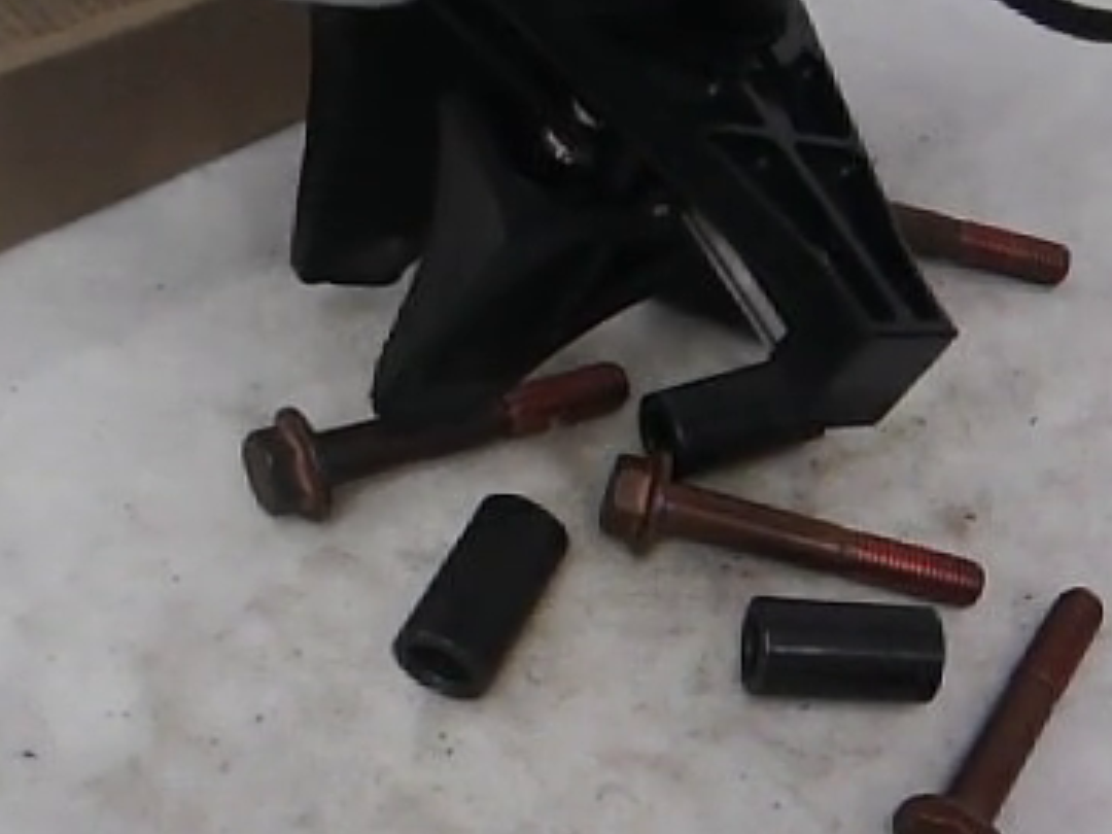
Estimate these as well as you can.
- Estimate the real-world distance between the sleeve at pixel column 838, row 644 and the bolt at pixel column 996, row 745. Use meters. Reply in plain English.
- As the crow flies, the sleeve at pixel column 838, row 644 to the bolt at pixel column 996, row 745 is 0.033 m.
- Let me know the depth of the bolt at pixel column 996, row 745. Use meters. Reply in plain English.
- In this image, the depth of the bolt at pixel column 996, row 745 is roughly 0.269 m.
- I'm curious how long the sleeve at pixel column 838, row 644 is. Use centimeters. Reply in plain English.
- Based on the photo, the length of the sleeve at pixel column 838, row 644 is estimated at 3.6 cm.
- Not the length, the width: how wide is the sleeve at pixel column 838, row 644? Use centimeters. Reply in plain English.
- A grasp on the sleeve at pixel column 838, row 644 requires a jaw opening of about 1.7 cm.
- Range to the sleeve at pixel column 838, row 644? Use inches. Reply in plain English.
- The camera sees the sleeve at pixel column 838, row 644 at a depth of 10.5 in.
